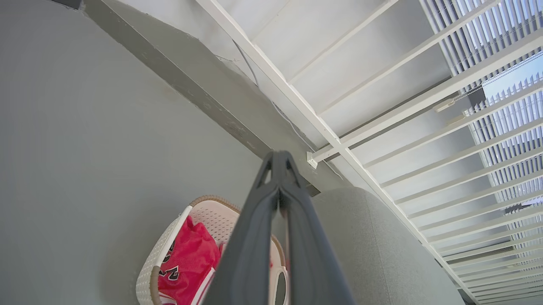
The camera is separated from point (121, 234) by 39.9 centimeters.
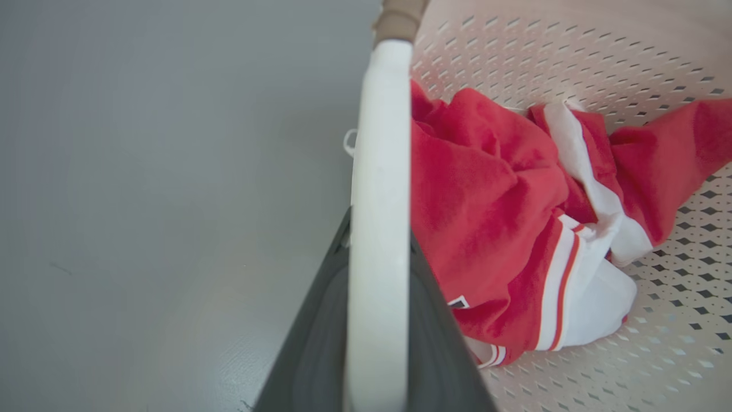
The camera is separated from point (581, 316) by 15.7 centimeters.
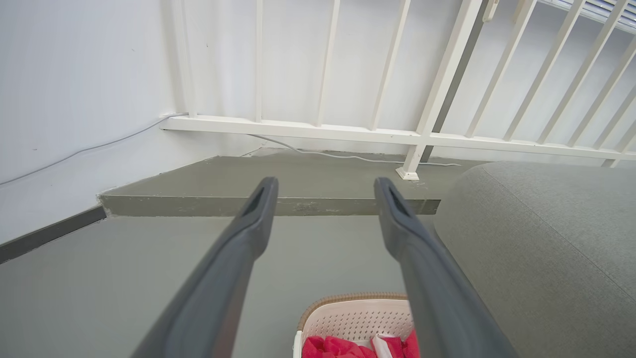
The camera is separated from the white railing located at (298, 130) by 76.9 centimeters.
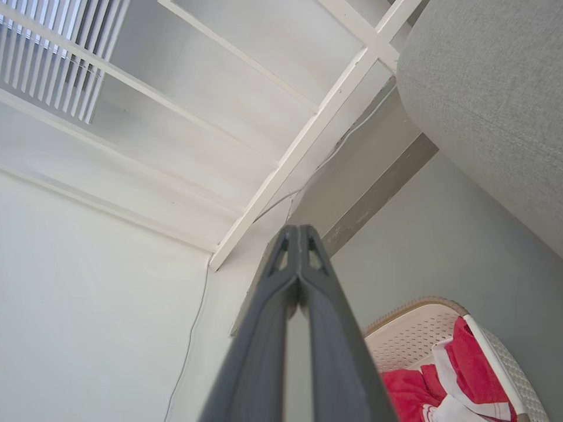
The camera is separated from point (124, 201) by 91.3 centimeters.
